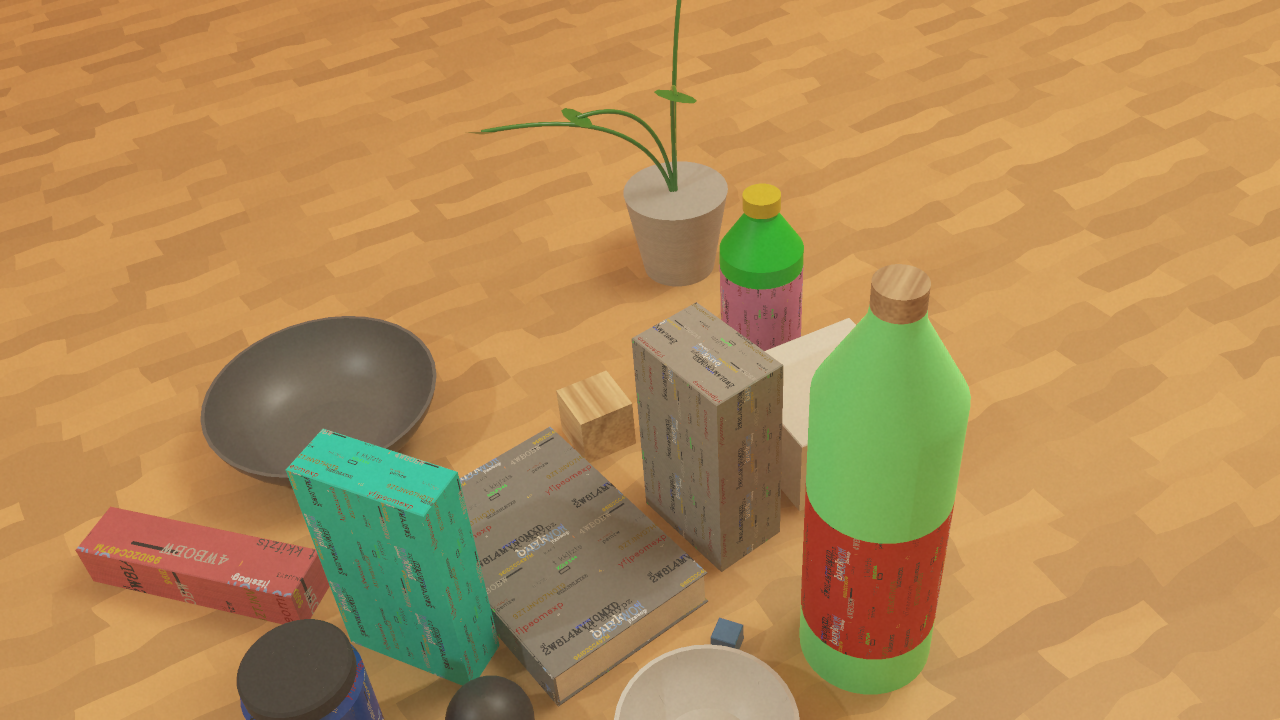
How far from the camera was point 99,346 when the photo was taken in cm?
111.3

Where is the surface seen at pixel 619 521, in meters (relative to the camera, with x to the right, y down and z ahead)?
(-0.015, 0.117, 0.873)

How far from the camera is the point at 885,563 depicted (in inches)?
27.55

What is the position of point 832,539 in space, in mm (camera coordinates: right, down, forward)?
(113, 105, 706)

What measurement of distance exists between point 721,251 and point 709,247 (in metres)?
0.137

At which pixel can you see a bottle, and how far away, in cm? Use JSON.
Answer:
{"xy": [762, 271], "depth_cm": 94.3}

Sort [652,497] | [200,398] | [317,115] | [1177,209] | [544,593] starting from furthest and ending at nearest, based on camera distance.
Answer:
1. [317,115]
2. [1177,209]
3. [200,398]
4. [652,497]
5. [544,593]

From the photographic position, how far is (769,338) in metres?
0.989

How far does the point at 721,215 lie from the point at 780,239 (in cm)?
15.5

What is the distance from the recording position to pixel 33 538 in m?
0.941

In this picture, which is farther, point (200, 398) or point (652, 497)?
point (200, 398)

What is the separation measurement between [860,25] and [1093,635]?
90.4 centimetres

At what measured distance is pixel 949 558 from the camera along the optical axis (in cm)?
87.0

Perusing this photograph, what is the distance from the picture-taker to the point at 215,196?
129.1cm

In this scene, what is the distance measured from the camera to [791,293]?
3.176 feet

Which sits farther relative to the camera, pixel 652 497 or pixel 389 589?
pixel 652 497

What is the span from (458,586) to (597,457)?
0.231m

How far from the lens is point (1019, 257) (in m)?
1.125

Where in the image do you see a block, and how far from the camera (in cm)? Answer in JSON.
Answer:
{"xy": [596, 416], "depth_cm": 93.7}
